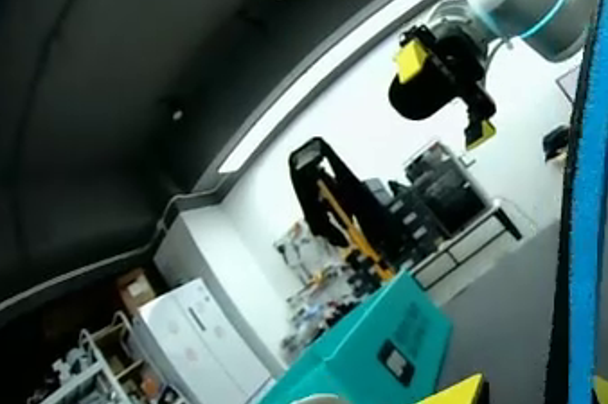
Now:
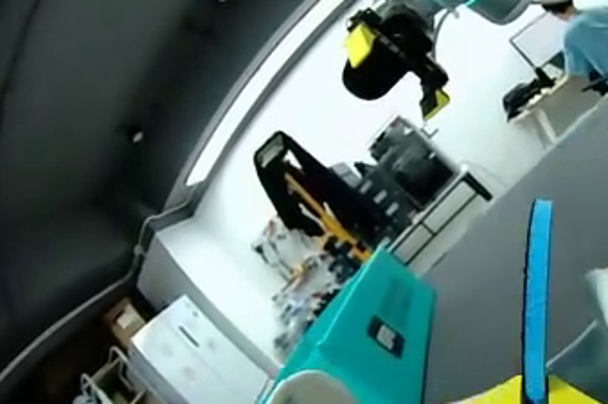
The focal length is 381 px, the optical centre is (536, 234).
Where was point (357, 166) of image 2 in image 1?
[390, 184]
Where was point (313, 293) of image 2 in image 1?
[329, 302]
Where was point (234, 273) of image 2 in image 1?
[253, 267]
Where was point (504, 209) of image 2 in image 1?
[532, 251]
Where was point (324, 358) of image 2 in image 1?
[331, 375]
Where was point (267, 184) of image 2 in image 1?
[298, 186]
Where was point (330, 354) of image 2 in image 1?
[337, 372]
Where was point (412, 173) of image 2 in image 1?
[445, 200]
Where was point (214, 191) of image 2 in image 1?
[246, 183]
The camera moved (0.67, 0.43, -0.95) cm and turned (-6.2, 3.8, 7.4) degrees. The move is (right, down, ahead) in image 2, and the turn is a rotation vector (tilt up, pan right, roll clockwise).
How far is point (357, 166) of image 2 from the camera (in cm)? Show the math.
Same point in image 1: (390, 184)
Lens distortion: too large to triangulate
Estimated depth ≈ 263.0 cm
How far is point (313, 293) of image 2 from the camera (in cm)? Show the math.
Same point in image 1: (329, 302)
Lens distortion: too large to triangulate
Estimated depth ≈ 290.9 cm
